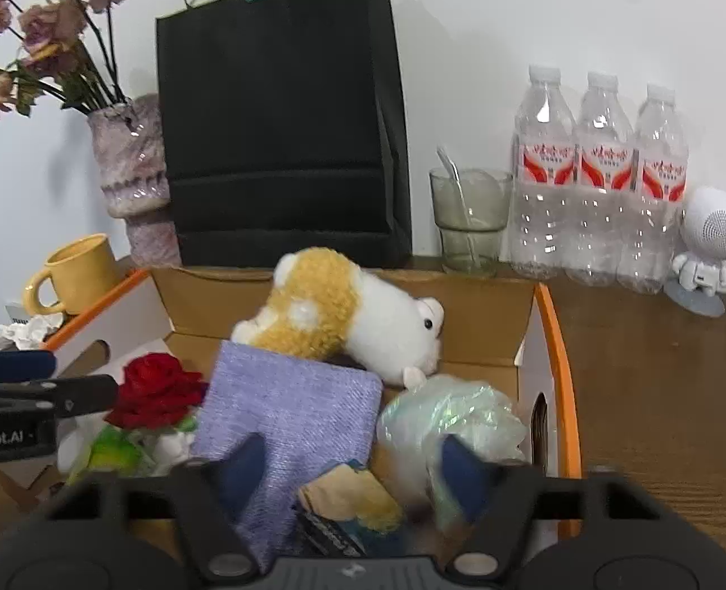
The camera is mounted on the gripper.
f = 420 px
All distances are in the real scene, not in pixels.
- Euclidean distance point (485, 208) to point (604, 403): 23cm
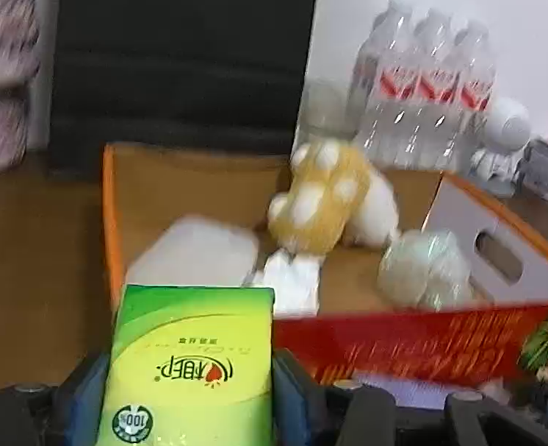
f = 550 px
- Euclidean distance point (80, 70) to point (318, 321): 37cm
